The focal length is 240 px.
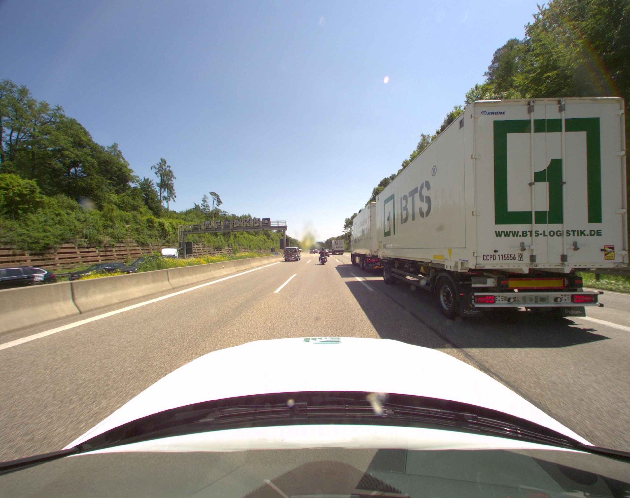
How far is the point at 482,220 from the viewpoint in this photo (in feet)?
12.6

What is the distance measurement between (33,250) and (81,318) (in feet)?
98.1

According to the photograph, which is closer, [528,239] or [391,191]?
[528,239]

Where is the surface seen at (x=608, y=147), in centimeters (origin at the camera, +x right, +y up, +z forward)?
(433, 147, 353)

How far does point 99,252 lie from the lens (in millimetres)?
30883

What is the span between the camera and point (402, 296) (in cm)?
741

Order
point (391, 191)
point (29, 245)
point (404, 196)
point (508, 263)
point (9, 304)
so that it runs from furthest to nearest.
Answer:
point (29, 245) → point (391, 191) → point (404, 196) → point (9, 304) → point (508, 263)

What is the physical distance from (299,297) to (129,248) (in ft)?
132

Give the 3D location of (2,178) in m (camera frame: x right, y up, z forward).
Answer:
(-30.46, 6.53, 22.62)

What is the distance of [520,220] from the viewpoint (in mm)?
3510

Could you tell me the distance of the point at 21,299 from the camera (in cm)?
485

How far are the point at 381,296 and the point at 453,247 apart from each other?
124 inches

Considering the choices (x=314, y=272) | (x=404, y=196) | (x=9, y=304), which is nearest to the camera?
(x=9, y=304)

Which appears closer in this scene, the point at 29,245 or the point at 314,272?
the point at 314,272

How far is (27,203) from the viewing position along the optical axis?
24432mm

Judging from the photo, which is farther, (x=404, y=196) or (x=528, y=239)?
(x=404, y=196)

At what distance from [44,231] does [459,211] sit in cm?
3822

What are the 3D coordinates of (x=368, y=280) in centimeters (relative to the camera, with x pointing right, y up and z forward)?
(230, -151, 1101)

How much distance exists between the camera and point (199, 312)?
19.2 feet

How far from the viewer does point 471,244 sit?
4133 mm

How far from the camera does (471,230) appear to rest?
414cm

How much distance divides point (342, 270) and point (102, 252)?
34.3 m

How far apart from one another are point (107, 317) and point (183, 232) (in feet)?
146
